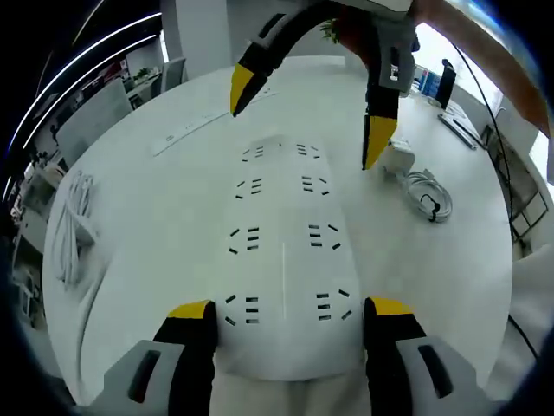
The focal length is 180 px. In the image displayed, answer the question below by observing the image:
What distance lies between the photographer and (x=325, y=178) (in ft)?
0.49

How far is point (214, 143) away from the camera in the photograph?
0.23 m

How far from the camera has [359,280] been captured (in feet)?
0.41

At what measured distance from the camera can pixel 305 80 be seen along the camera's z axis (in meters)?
0.42

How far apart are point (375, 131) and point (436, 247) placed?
131 millimetres

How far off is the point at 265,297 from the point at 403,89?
0.521 feet

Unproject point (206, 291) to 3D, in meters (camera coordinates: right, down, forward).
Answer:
(-0.060, 0.058, 0.124)

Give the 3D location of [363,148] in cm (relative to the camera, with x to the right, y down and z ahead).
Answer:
(6.0, -5.1, 12.3)

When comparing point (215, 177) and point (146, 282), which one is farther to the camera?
point (215, 177)

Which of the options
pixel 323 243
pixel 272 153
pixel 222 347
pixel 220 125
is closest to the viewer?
pixel 222 347

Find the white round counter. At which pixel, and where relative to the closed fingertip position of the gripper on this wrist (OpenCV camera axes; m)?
(157, 217), offset (-0.135, -0.049, 0.039)

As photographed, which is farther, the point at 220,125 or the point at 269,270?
the point at 220,125

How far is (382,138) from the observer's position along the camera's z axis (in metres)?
0.11

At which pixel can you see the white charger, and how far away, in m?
(400, 158), 0.168 m

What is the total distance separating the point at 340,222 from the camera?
125 millimetres

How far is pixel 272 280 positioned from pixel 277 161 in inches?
3.88

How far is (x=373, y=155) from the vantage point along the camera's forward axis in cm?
12.2

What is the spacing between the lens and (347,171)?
19.2 cm
